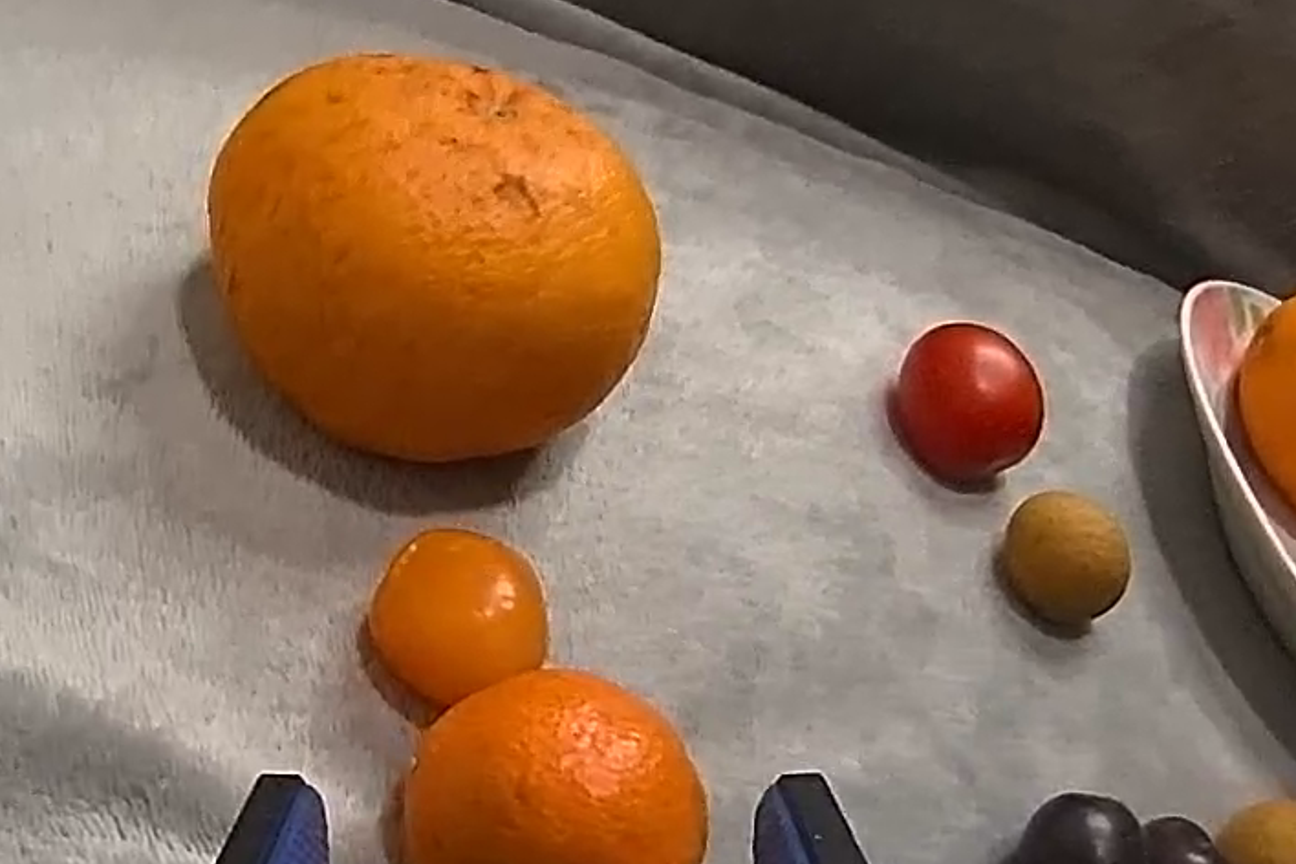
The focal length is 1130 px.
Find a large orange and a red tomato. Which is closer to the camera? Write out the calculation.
Large orange: at (436, 257), depth ~ 15.1 cm
Red tomato: at (965, 407), depth ~ 21.8 cm
Compare the depths: 15.1 < 21.8
Closer to the camera: large orange
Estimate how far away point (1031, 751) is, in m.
0.19
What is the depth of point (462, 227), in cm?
15.1
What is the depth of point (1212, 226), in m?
0.34
